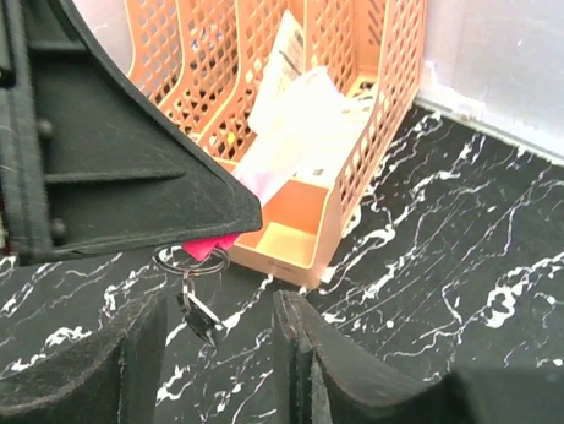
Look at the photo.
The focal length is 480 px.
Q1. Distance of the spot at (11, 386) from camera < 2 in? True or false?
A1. false

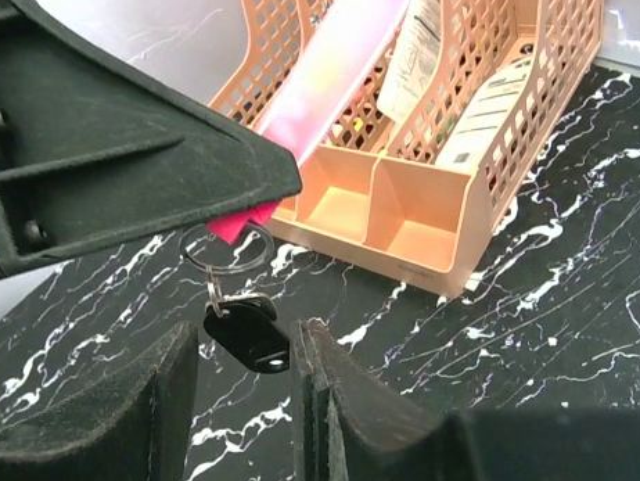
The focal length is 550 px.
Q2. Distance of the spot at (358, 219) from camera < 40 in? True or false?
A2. true

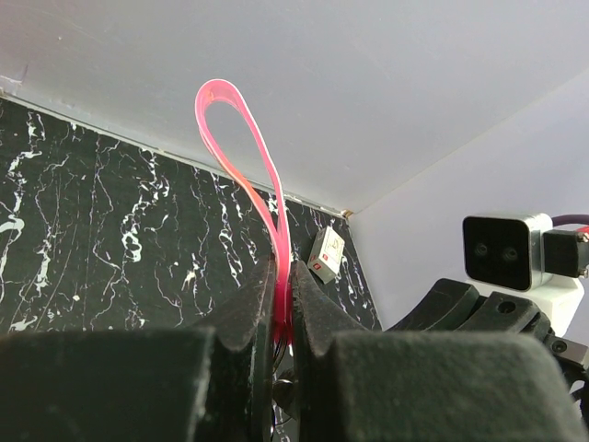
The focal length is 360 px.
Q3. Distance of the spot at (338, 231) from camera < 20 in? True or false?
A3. false

